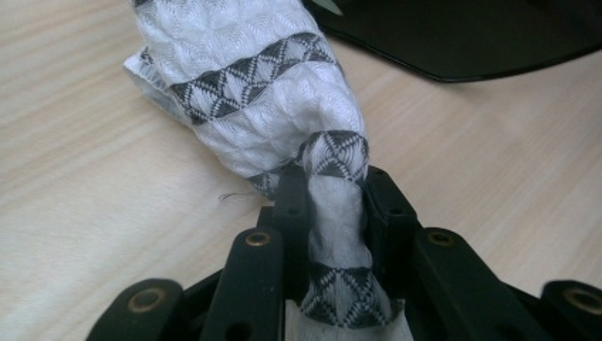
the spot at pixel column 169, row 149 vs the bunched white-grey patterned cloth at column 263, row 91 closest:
the bunched white-grey patterned cloth at column 263, row 91
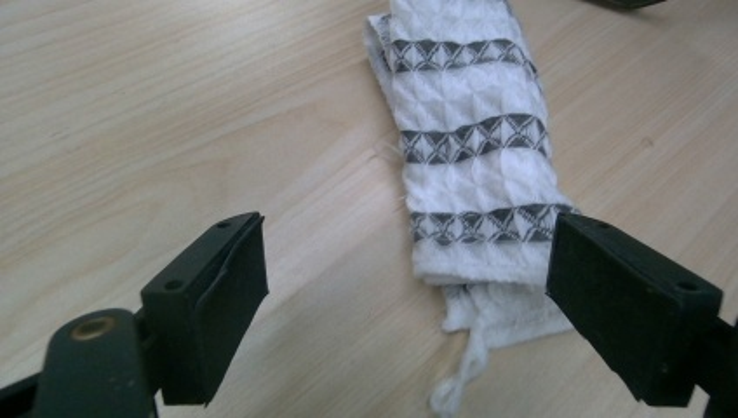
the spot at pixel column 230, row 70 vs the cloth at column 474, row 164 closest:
the cloth at column 474, row 164
